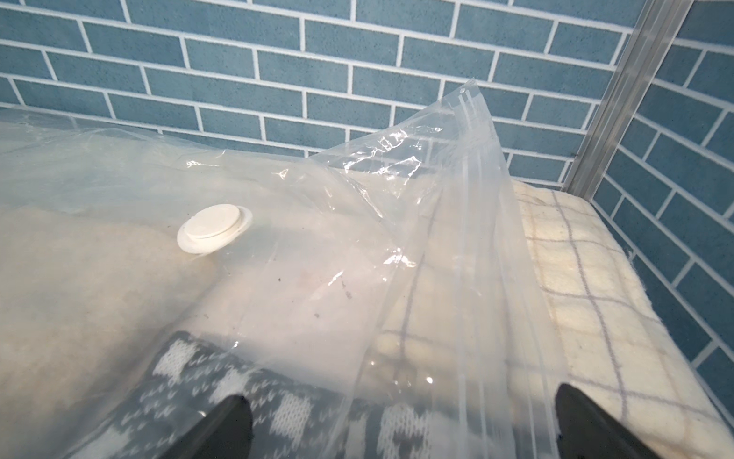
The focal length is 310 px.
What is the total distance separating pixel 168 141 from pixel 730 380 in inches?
26.80

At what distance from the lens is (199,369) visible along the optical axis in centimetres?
18.2

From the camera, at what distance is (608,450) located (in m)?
0.068

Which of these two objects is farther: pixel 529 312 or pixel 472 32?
pixel 472 32

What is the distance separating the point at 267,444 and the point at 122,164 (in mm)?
383

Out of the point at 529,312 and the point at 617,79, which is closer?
the point at 529,312

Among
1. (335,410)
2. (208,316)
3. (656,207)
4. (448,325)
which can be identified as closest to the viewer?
(335,410)

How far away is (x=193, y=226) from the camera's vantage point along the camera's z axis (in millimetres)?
259

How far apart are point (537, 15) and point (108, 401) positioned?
51.4cm

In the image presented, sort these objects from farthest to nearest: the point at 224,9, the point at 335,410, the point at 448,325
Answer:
the point at 224,9, the point at 448,325, the point at 335,410

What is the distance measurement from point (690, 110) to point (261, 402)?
48.0 cm

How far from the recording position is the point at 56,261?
0.765ft

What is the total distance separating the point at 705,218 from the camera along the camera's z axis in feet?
0.944

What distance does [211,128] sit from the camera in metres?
0.493

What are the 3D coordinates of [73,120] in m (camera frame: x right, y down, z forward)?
(-0.431, -0.152, 0.506)

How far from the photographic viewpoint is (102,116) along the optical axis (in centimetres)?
49.9

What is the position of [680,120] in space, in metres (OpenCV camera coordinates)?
(0.355, -0.116, 0.322)

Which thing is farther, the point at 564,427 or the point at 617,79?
the point at 617,79

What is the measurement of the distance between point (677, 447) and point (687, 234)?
0.246 m

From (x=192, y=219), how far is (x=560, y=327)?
0.933 feet

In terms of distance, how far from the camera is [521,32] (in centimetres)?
37.7

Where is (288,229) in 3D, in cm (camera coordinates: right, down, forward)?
(-8.1, 0.0, 34.3)

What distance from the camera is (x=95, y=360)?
0.190 m
